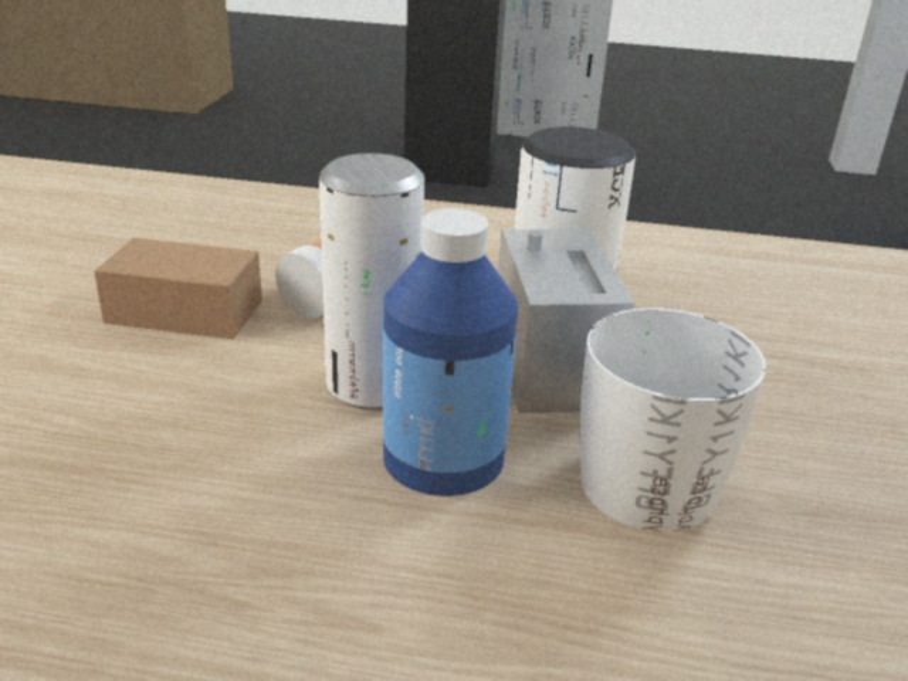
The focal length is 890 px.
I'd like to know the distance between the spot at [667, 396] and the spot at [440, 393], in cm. 10.2
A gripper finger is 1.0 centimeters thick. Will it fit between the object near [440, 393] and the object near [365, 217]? Yep.
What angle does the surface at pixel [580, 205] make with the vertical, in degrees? 0
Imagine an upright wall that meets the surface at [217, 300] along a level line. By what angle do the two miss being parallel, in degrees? 0
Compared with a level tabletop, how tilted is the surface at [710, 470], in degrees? 85
